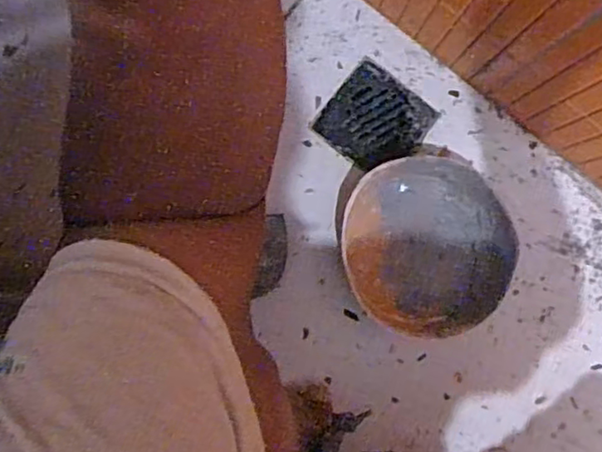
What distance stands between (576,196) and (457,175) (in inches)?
6.02

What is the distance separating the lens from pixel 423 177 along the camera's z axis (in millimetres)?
701

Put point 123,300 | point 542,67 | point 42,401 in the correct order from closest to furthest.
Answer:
1. point 42,401
2. point 123,300
3. point 542,67

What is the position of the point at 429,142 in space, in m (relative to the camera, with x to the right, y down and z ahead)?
(0.152, -0.098, 0.734)

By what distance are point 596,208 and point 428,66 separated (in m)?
0.258

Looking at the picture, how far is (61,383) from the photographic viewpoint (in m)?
0.209

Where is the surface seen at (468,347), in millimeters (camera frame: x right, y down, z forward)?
(194, 140, 718)

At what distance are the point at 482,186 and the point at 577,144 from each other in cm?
11.0

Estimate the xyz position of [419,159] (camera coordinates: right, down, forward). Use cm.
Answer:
(13.2, -7.3, 69.5)

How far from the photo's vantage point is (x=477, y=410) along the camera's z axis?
714mm

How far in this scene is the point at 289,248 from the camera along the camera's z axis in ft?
2.300

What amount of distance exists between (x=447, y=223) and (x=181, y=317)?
52.6cm

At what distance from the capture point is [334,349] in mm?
710

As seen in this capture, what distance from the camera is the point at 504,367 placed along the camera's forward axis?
28.30 inches

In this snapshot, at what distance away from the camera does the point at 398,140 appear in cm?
73.2

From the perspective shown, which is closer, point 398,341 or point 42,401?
point 42,401

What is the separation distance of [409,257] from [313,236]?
0.376 ft

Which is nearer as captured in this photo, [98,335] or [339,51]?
[98,335]

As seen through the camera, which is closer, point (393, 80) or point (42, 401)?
point (42, 401)

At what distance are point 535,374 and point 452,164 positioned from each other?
26.2 cm

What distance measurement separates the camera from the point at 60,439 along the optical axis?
20.0 cm

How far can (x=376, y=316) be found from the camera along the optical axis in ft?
2.349

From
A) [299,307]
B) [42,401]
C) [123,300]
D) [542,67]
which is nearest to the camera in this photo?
[42,401]
